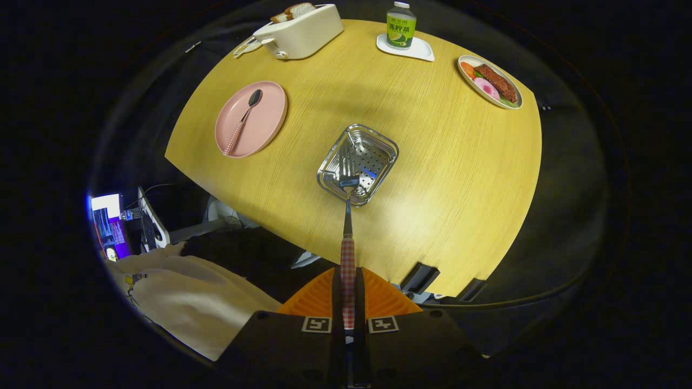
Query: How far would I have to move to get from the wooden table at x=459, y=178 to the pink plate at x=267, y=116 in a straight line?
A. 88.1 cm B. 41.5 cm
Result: B
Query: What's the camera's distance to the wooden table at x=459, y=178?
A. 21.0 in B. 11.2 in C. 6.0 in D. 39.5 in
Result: B
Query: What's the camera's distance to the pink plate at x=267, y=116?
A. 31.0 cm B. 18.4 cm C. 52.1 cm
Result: A
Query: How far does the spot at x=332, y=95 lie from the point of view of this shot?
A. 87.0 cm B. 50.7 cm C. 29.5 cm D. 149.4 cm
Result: C
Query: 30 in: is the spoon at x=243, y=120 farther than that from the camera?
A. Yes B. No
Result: B
